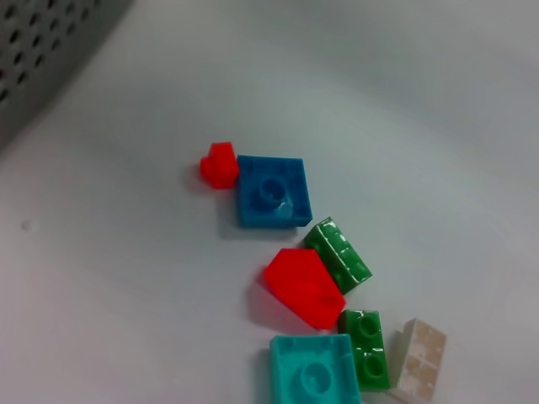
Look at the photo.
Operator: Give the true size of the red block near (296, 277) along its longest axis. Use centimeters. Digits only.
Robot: 3.6
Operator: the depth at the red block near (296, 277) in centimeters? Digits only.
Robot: 20.8
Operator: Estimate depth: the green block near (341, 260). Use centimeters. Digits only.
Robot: 21.9
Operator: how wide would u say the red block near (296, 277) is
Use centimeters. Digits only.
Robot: 2.3
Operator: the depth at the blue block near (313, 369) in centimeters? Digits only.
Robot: 19.8
